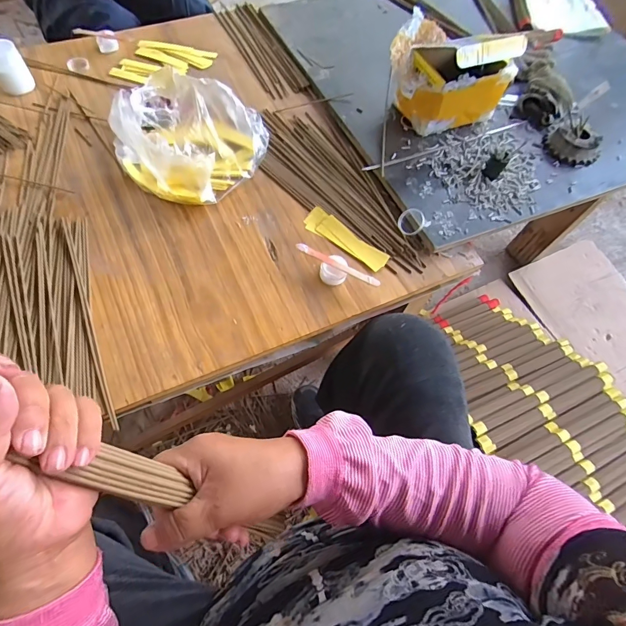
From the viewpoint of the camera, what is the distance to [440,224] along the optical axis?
0.57 metres

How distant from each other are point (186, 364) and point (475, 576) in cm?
34.6

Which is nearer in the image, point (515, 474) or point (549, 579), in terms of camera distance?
point (549, 579)

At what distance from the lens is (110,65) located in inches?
27.73

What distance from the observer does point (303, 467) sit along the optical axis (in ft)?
0.85

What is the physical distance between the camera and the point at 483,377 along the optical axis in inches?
32.34

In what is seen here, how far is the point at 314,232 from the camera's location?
0.57 m

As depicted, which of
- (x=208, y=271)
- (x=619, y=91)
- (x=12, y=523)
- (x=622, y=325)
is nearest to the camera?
(x=12, y=523)

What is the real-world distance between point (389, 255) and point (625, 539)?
393 millimetres

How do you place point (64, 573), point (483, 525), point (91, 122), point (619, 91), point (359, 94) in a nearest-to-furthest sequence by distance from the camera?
point (64, 573)
point (483, 525)
point (91, 122)
point (359, 94)
point (619, 91)

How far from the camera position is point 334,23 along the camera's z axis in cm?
80.6

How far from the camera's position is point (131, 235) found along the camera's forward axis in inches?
21.01

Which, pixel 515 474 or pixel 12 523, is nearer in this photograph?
pixel 12 523

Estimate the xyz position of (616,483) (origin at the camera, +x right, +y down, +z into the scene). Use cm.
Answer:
(58.3, 33.0, 78.7)

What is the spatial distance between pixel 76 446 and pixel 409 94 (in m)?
0.68

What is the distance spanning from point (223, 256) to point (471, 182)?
402 mm

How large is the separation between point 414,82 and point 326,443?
0.60 metres

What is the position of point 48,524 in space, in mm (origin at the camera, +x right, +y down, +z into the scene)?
(-137, 110, 187)

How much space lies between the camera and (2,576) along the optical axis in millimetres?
178

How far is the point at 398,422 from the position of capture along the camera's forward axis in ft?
1.48

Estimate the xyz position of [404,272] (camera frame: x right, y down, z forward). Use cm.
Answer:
(12.8, -5.7, 55.6)

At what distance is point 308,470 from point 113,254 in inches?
16.53

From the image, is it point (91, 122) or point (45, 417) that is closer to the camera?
point (45, 417)
